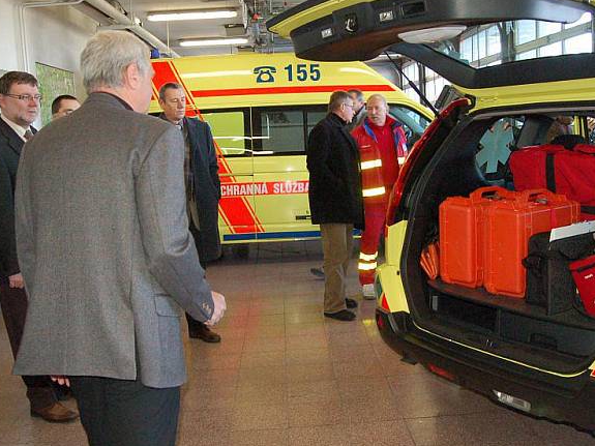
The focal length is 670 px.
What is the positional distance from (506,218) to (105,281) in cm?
190

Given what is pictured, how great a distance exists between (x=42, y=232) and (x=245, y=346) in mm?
3051

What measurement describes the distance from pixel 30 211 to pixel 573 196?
2.56 meters

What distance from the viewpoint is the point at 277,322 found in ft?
17.5

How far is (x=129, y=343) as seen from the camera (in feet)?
6.04

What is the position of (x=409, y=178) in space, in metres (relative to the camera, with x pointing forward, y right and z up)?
(3.36, 0.57, 0.23)

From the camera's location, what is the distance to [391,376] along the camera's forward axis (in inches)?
157

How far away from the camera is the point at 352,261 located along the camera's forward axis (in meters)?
7.79

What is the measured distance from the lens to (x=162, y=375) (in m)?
1.89

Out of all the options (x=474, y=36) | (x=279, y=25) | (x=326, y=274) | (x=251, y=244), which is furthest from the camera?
(x=474, y=36)

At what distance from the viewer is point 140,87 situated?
6.51 feet

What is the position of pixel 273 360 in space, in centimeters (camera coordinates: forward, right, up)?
(445, -16, -92)

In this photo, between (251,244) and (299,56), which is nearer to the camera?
(299,56)

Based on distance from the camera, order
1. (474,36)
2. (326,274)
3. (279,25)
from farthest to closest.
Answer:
(474,36) → (326,274) → (279,25)

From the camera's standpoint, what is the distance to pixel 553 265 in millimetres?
2759

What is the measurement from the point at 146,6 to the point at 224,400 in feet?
35.1

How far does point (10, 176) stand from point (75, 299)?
183 cm

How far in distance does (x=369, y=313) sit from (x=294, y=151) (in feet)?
9.24

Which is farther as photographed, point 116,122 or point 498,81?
point 498,81

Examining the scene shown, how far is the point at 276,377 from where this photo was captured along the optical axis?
413cm

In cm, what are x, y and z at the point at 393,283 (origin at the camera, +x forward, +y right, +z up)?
(318, 46, -29)

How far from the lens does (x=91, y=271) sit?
1.83 metres

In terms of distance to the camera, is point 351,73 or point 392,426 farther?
point 351,73
